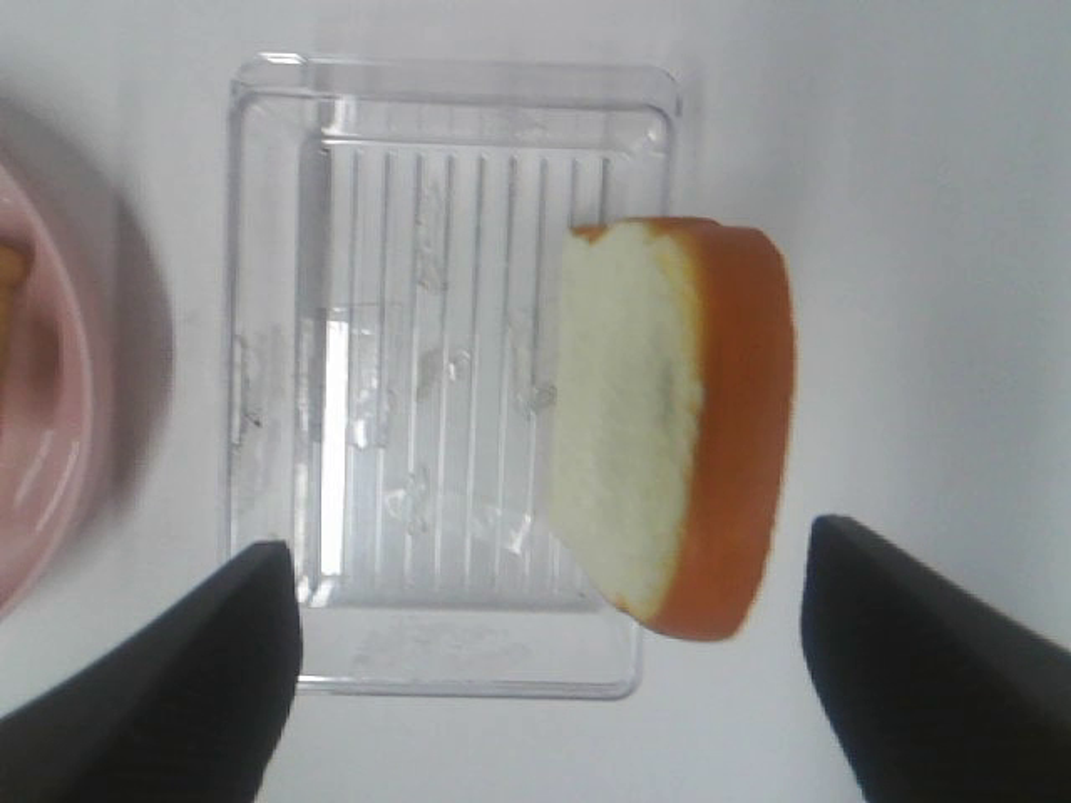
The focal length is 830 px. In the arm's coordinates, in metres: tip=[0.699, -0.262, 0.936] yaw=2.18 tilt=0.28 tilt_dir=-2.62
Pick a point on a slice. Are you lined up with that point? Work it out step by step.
Slice: at (675, 338)
Spot straight below the gripper: (512, 414)
Gap right in the image ≈ 0.034 m
Gap up in the image ≈ 0.033 m
Image right, in the arm's axes = (cos(yaw), sin(yaw)) = (cos(2.18), sin(2.18)) = (-0.572, 0.820)
Image up, in the arm's axes = (-sin(yaw), cos(yaw)) = (-0.820, -0.572)
Move = gap right · image right + gap up · image up = 0.034 · (-0.572, 0.820) + 0.033 · (-0.820, -0.572) = (-0.047, 0.009) m
Goal = tip + move = (0.699, -0.262) + (-0.047, 0.009) = (0.652, -0.253) m
Distance to move = √((-0.047)² + 0.009²) = 0.048 m
Lined up (within 0.02 m)? 0.048 ≥ 0.02, so no
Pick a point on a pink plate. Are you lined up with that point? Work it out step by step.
Pink plate: at (54, 385)
Spot straight below the gripper: (512, 414)
Gap right in the image ≈ -0.162 m
Gap up in the image ≈ 0.011 m
Image right, in the arm's axes = (cos(yaw), sin(yaw)) = (cos(2.18), sin(2.18)) = (-0.572, 0.820)
Image up, in the arm's axes = (-sin(yaw), cos(yaw)) = (-0.820, -0.572)
Move = gap right · image right + gap up · image up = -0.162 · (-0.572, 0.820) + 0.011 · (-0.820, -0.572) = (0.084, -0.139) m
Goal = tip + move = (0.699, -0.262) + (0.084, -0.139) = (0.783, -0.401) m
Distance to move = √(0.084² + (-0.139)²) = 0.162 m
Lined up (within 0.02 m)? 0.162 ≥ 0.02, so no
